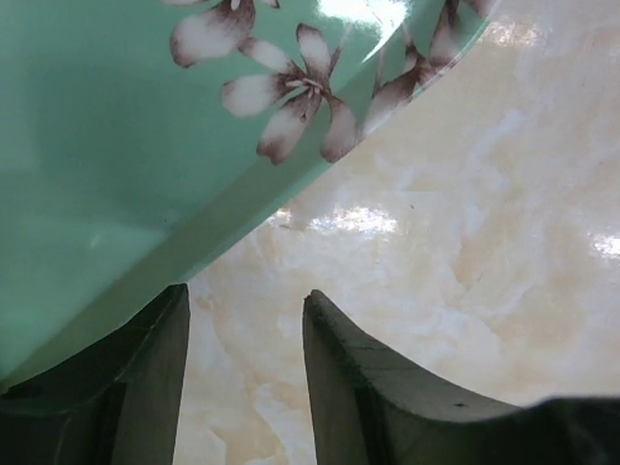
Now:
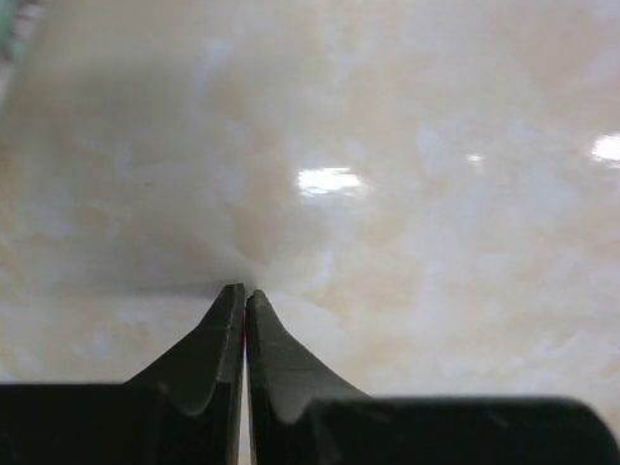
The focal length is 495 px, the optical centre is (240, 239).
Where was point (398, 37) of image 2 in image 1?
out of view
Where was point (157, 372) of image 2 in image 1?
on the gripper
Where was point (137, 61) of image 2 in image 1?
[451, 113]
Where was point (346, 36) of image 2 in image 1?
[608, 131]
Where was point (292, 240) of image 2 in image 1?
[496, 273]
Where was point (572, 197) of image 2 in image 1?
out of view
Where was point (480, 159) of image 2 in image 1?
out of view
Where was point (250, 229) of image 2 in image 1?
[469, 257]
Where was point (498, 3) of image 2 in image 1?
out of view
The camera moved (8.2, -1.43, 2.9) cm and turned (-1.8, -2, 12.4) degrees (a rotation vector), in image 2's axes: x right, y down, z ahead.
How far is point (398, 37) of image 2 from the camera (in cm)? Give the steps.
Match in image 1: out of view, so can't triangulate
Depth ≈ 11.4 cm
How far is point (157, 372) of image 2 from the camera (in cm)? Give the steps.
Match in image 1: it moves with the camera, so can't triangulate
Depth ≈ 8.5 cm
